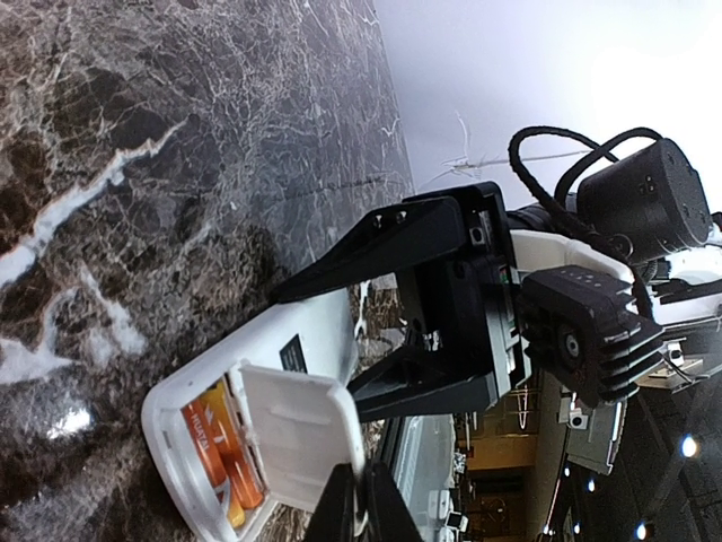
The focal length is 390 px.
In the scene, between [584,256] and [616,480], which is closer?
[584,256]

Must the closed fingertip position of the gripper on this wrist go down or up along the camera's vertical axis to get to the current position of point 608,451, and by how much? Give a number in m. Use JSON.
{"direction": "down", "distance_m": 0.305}

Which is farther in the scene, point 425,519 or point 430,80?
point 430,80

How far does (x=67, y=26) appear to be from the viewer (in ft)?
0.210

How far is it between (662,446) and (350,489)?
4488mm

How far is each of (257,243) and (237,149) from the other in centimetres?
3.8

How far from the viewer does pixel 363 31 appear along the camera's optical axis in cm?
41.8

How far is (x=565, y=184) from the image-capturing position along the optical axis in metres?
0.187

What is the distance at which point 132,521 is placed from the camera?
71 mm

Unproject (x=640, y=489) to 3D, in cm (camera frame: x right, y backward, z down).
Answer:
(316.5, -295.1, 237.3)

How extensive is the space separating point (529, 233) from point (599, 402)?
87 mm

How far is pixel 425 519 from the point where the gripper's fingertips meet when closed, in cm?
47.5

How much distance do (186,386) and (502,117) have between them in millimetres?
706

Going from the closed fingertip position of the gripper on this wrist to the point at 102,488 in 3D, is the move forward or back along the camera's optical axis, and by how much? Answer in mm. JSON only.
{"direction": "back", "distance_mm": 26}

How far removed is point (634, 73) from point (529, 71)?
222 mm

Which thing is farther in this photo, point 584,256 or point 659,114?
point 659,114

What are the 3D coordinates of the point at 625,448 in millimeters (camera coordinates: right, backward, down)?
(3244, -3458, 2082)

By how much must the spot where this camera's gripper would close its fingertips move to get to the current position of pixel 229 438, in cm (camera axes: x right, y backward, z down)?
(-3.5, -0.2, -0.9)

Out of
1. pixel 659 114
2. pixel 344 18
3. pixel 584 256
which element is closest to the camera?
pixel 584 256

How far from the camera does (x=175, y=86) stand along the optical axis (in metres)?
0.106

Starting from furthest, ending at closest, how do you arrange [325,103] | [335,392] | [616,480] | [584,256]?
[616,480] > [325,103] > [584,256] > [335,392]

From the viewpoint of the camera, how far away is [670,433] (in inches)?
106.42

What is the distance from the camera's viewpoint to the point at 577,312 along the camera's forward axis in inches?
3.80

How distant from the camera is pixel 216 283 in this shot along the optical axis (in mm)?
122

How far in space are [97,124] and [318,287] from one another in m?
0.095

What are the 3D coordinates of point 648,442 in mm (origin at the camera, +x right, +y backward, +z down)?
(3227, -3070, 1840)

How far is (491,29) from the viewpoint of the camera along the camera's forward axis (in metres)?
0.575
